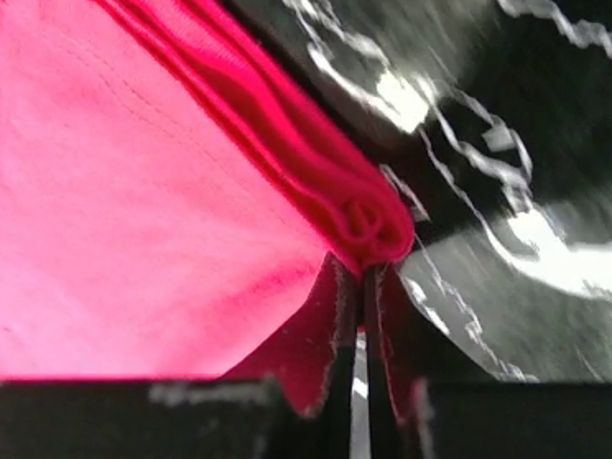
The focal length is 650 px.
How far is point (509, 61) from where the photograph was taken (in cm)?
10.1

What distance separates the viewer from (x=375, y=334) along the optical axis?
98mm

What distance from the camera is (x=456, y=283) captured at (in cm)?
14.7

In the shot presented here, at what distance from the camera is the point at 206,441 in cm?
3.4

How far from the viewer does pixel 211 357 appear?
0.229m

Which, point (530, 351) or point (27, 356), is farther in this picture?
point (27, 356)

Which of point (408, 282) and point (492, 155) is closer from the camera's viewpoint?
point (492, 155)

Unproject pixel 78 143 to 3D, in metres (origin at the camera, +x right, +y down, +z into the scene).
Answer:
(-0.060, -0.023, 0.177)

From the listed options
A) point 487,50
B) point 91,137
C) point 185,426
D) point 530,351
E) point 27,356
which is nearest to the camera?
point 185,426

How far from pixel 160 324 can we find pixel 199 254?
0.059 meters

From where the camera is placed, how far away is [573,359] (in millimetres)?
145

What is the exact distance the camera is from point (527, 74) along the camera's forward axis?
0.330 ft

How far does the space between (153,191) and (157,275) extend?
0.043 m

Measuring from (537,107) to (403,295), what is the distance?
0.130ft

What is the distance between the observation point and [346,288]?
11.9 centimetres

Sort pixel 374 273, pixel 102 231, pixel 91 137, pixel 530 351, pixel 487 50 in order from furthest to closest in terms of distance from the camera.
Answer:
pixel 102 231 > pixel 91 137 > pixel 530 351 > pixel 374 273 > pixel 487 50

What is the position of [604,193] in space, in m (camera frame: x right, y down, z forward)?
(0.053, -0.006, 0.109)

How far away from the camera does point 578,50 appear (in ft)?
0.306

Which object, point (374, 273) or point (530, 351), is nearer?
point (374, 273)

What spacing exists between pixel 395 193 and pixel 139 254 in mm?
99

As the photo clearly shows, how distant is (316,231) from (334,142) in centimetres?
2.2

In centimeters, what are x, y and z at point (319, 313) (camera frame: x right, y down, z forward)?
(0.2, 1.3, 10.5)

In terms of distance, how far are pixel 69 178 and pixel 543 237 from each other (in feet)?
0.441
